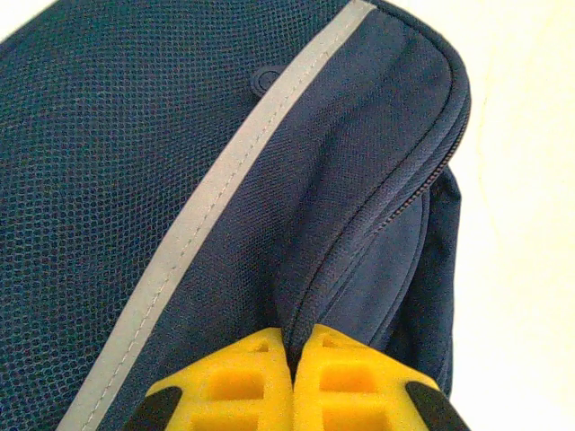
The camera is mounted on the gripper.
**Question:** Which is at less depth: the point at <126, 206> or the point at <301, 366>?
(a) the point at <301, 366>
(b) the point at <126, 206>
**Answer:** (a) the point at <301, 366>

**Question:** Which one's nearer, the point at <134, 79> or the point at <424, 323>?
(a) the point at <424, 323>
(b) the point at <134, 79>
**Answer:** (b) the point at <134, 79>

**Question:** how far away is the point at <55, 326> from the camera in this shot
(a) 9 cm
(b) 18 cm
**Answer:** (a) 9 cm

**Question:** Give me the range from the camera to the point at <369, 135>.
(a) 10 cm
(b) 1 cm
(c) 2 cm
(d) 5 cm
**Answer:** (a) 10 cm

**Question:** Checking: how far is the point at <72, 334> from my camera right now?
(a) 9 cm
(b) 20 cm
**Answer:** (a) 9 cm

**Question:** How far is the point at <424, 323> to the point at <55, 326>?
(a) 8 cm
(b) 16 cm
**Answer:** (b) 16 cm

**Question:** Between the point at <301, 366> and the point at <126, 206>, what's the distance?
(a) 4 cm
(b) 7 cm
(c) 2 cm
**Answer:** (b) 7 cm

